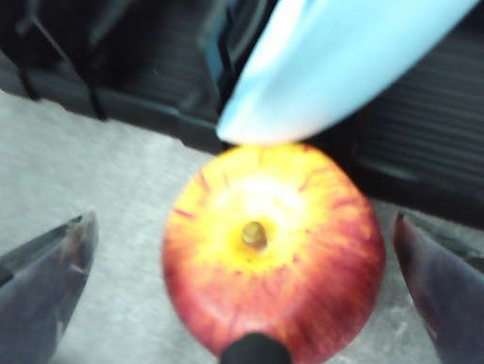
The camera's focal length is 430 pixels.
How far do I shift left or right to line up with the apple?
Right 0.7cm
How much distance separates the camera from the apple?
11.6cm
